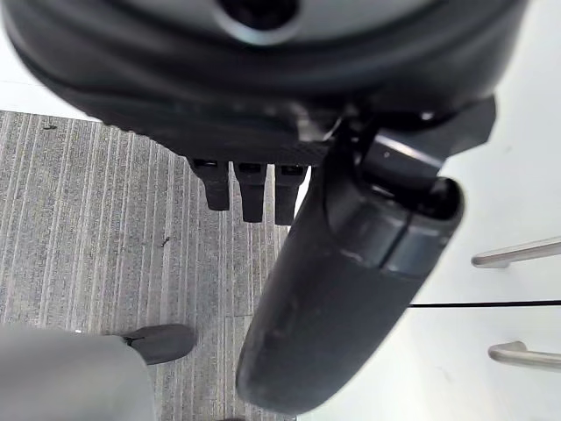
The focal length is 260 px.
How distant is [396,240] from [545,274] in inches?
6.75

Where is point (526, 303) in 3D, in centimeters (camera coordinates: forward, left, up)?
(16.7, -14.8, -5.2)

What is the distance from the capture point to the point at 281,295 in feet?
0.20

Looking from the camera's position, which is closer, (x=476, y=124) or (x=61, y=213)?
(x=476, y=124)

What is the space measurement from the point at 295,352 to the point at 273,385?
0.02 meters

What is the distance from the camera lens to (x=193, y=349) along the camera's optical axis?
562 mm

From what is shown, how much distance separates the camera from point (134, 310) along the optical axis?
54.4cm

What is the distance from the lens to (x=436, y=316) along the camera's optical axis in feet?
0.78

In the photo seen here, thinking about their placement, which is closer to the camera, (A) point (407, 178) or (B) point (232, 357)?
(A) point (407, 178)

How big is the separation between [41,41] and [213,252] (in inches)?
23.62

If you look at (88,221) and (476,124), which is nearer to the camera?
(476,124)

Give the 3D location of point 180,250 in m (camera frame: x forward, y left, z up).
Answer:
(0.596, 0.253, -0.067)

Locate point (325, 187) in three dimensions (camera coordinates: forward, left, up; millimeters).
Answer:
(55, -7, 7)

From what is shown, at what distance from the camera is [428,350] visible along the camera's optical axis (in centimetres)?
24.7

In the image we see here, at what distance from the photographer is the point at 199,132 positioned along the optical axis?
0.202 feet

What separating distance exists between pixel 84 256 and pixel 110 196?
13.5cm

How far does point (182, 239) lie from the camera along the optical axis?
23.76 inches

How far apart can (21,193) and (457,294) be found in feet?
2.54

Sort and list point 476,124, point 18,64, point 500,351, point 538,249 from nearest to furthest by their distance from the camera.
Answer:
point 476,124
point 538,249
point 500,351
point 18,64

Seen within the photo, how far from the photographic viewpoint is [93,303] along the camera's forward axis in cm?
52.7

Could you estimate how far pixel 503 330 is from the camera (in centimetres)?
18.0

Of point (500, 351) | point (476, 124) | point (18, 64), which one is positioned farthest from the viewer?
point (18, 64)

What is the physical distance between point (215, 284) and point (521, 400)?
541 mm
